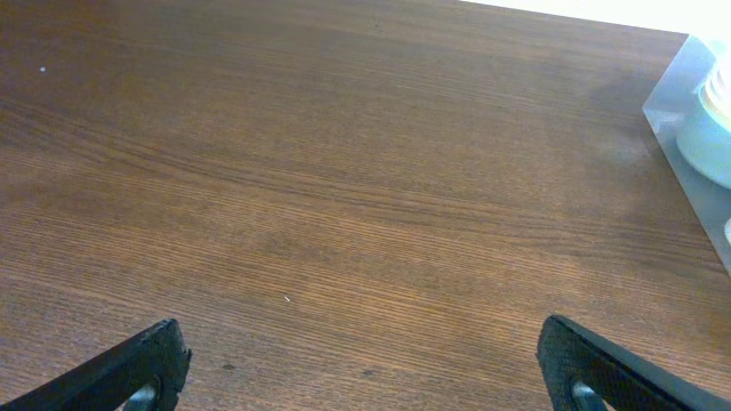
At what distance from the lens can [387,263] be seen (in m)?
0.249

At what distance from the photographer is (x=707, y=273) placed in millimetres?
261

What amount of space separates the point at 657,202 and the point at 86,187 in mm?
448

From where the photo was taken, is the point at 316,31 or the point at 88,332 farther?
the point at 316,31

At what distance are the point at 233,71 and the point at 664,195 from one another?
414 mm

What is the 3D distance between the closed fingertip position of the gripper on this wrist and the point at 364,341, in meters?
0.128

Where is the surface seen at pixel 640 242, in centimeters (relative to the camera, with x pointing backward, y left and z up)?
(-27.4, -20.4, -2.7)

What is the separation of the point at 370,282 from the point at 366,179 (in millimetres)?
91

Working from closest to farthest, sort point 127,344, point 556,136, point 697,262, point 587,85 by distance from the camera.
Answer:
point 127,344, point 697,262, point 556,136, point 587,85

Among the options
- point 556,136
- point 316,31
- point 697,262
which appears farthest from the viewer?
point 316,31

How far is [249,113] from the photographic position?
33.9 centimetres

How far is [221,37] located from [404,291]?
0.366 metres

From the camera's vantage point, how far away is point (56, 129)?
0.310 m

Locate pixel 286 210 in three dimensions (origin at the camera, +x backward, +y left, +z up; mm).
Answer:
(-272, 59, -3)

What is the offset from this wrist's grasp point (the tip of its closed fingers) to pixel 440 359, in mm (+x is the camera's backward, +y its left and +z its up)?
(-117, -43, -54)

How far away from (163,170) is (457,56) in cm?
33.3

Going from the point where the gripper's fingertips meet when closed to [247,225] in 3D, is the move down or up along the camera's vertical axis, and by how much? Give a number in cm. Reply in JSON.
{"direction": "up", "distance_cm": 2.1}

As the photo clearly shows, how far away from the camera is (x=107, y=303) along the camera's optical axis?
21.9 centimetres

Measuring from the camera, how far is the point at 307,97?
360 mm

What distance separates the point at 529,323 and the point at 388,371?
0.093m

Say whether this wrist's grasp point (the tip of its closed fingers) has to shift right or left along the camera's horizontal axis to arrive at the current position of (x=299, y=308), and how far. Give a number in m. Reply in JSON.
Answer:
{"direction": "left", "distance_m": 0.040}

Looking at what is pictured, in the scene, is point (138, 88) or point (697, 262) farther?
point (138, 88)

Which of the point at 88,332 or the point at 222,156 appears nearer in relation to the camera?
the point at 88,332

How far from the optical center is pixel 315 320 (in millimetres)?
221

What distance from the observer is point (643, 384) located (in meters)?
0.062

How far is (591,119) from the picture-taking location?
36.8 cm

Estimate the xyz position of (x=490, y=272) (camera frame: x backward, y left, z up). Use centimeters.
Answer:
(-25.0, -8.3, -4.4)
